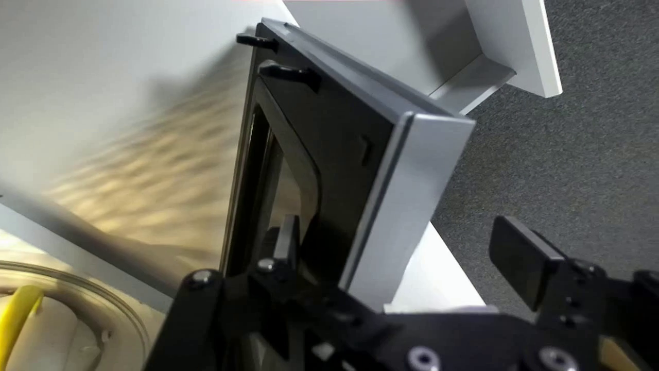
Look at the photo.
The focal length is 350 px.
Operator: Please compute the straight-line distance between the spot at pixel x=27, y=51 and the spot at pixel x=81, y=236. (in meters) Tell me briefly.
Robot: Between the spot at pixel x=27, y=51 and the spot at pixel x=81, y=236, the distance is 0.176 meters.
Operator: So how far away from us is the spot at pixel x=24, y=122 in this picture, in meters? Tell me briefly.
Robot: The camera sees the spot at pixel x=24, y=122 at a depth of 0.289 meters.
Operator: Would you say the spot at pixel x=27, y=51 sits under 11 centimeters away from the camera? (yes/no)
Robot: no
